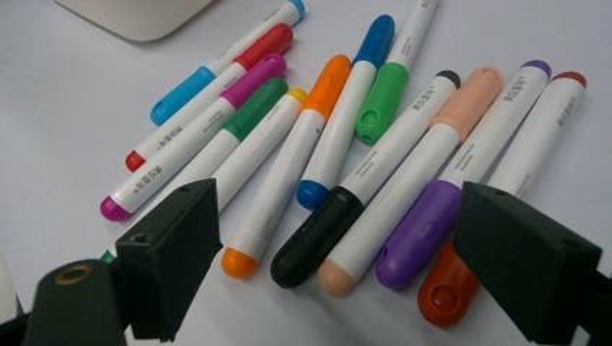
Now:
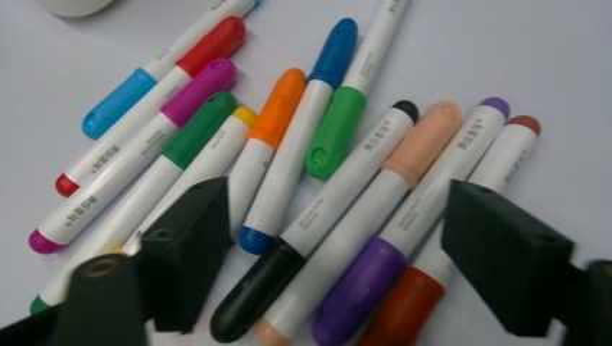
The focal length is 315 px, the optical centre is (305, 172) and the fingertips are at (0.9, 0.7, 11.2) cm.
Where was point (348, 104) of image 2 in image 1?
[392, 76]
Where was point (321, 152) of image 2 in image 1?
[371, 114]
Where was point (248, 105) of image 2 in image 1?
[299, 88]
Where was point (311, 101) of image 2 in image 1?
[357, 77]
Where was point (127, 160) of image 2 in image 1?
[190, 137]
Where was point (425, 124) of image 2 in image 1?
[469, 85]
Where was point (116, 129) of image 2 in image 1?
[180, 114]
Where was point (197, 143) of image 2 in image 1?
[254, 117]
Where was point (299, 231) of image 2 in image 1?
[357, 179]
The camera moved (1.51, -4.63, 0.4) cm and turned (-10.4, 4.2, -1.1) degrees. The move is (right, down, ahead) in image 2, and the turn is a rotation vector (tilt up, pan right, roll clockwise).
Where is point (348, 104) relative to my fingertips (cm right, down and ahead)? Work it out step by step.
Same point in image 1: (392, 76)
Lens distortion: small
Corrected for the turn = (392, 76) rotated by (10.4, -4.2, 1.1) degrees = (376, 13)
Disparity in y = 13 - 104 = -91 px
Pixels from centre = 13 - 172 = -159 px
Depth = (focal length · move down - pixels from centre · move ahead) / disparity = (315 · (-4.63) - (-159) · 0.4) / (-91) = (-1458.45 - (-63.6)) / (-91) = -1394.85 / (-91) = 15.3 cm
Right of the camera = (x - centre x) · depth / focal length = (348 - 305) · 15.3 / 315 = 2.1 cm
Down from the camera = (y - centre y) · depth / focal length = (104 - 172) · 15.3 / 315 = -3.3 cm
From the fingertips = (right, down, depth) - fingertips = (2.1, -3.3, 15.3) - (0.9, 0.7, 11.2) = (1.2, -4.0, 4.1) cm
Would the fingertips close on that exact spot? no
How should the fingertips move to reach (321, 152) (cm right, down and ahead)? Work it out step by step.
Same point in image 1: (371, 114)
Lens distortion: small
Corrected for the turn = (371, 114) rotated by (10.4, -4.2, 1.1) degrees = (352, 54)
Disparity in y = 54 - 152 = -98 px
Pixels from centre = 54 - 172 = -118 px
Depth = (focal length · move down - pixels from centre · move ahead) / disparity = (315 · (-4.63) - (-118) · 0.4) / (-98) = (-1458.45 - (-47.2)) / (-98) = -1411.25 / (-98) = 14.4 cm
Right of the camera = (x - centre x) · depth / focal length = (321 - 305) · 14.4 / 315 = 0.7 cm
Down from the camera = (y - centre y) · depth / focal length = (152 - 172) · 14.4 / 315 = -0.9 cm
From the fingertips = (right, down, depth) - fingertips = (0.7, -0.9, 14.4) - (0.9, 0.7, 11.2) = (-0.2, -1.6, 3.2) cm
Would the fingertips close on that exact spot? no
